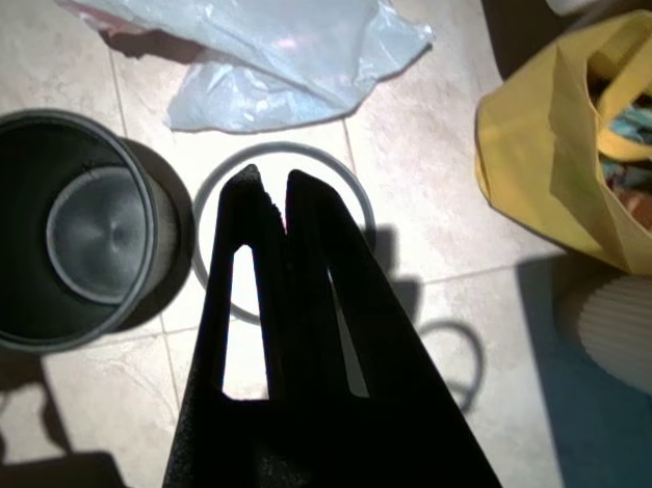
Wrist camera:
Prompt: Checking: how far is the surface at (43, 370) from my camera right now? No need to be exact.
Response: About 36in.

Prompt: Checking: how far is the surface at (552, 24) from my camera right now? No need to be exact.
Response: About 37in.

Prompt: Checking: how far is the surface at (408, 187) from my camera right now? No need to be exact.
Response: About 37in.

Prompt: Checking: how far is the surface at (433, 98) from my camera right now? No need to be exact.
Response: About 37in.

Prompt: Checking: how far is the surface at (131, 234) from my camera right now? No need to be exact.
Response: About 36in.

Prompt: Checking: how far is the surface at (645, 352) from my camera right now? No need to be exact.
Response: About 28in.

